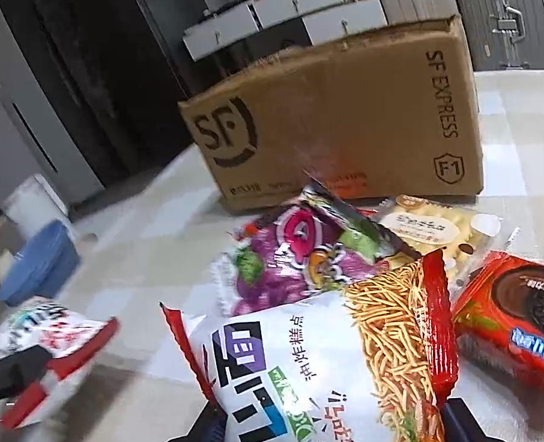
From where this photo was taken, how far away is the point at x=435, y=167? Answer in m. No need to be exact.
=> 0.19 metres or so.
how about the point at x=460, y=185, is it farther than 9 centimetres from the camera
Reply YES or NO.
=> YES
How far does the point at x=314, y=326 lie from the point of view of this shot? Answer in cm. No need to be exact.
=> Looks like 9 centimetres.
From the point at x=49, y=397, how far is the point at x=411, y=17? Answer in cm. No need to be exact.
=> I get 159 centimetres.
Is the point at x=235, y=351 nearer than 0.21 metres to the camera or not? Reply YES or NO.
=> YES
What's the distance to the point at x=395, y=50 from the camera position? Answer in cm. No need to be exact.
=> Roughly 17 centimetres.
